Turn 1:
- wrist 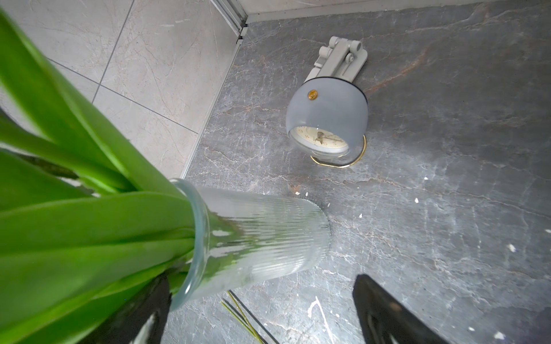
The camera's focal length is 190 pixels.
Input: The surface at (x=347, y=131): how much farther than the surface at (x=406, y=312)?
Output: 11.8 cm.
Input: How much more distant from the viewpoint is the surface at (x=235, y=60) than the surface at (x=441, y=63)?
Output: 20.5 cm.
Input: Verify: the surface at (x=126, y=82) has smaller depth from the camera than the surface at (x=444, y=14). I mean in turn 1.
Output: No.
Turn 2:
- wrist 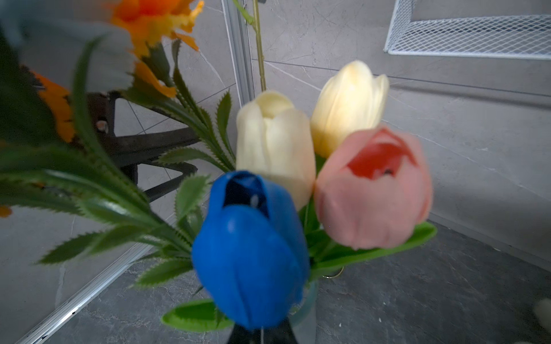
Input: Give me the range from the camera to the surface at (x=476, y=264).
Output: 31.6 cm.
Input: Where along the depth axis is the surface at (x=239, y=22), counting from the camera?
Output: 43.6 cm.
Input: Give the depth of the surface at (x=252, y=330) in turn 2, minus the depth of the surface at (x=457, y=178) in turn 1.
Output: -13.5 cm.
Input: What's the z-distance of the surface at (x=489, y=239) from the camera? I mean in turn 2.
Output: 34.3 cm.
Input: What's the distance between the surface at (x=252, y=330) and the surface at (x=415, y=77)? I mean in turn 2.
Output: 38.9 cm.
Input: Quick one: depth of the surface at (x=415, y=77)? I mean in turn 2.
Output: 30.2 cm.
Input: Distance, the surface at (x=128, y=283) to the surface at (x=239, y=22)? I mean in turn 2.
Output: 54.8 cm.
